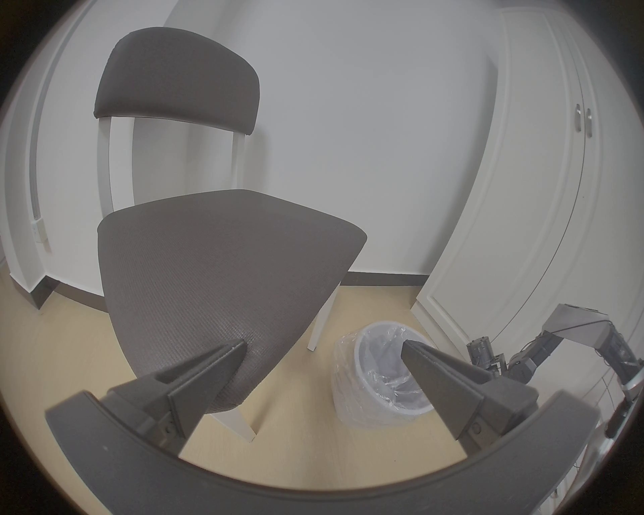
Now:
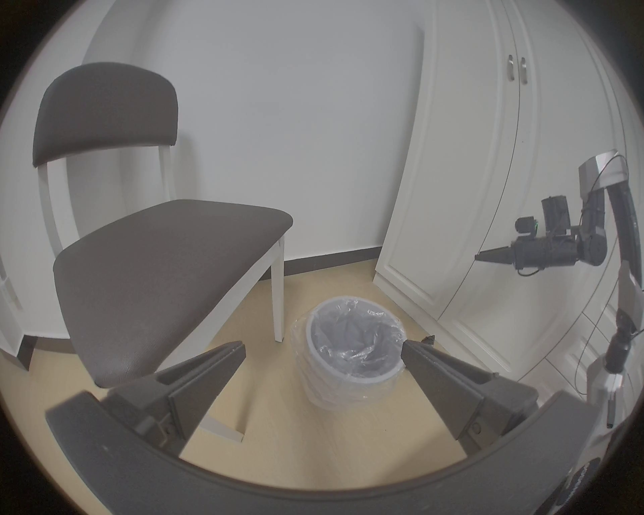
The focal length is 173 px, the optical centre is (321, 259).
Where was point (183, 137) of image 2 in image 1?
[258, 129]
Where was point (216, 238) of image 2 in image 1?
[305, 245]
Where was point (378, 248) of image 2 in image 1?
[423, 277]
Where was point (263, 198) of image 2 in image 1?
[325, 206]
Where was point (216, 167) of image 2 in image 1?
[285, 165]
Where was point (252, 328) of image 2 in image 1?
hidden
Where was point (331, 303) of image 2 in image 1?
[379, 326]
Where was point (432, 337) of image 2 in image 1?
hidden
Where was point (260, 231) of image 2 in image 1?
[346, 246]
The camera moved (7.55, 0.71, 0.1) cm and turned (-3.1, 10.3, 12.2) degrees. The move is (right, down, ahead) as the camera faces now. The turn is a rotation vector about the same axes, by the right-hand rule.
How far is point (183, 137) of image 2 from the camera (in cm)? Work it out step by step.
In image 1: (258, 129)
Lens distortion: too large to triangulate
Depth by eye ≈ 39.5 cm
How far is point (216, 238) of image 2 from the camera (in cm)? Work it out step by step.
In image 1: (305, 245)
Lens distortion: too large to triangulate
Depth by eye ≈ 20.4 cm
